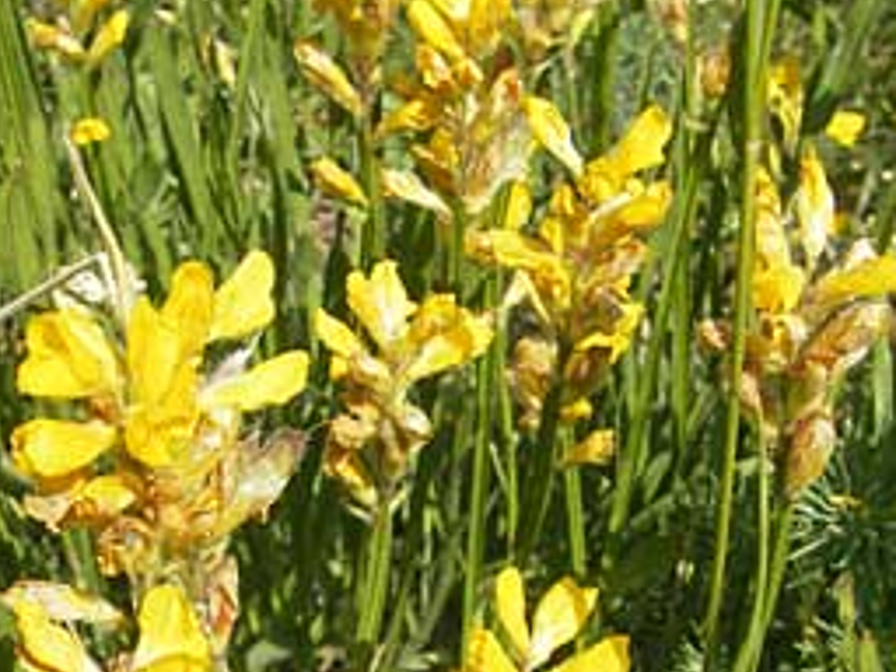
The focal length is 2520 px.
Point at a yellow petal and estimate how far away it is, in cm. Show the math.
Pixel: (813, 204)
Endpoints: (810, 148), (813, 264)
Size in the image = sqrt((813 - 810)**2 + (264 - 148)**2) = 116 px
Actual size ~ 1.6 cm
Depth = focal length * actual size / size in the image = 2520 * 1.6 / 116 = 34.8 cm
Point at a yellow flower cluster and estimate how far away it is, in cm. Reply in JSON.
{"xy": [148, 533], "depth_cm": 29.3}
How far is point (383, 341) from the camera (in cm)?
35.2
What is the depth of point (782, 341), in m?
0.322
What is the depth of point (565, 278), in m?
0.348
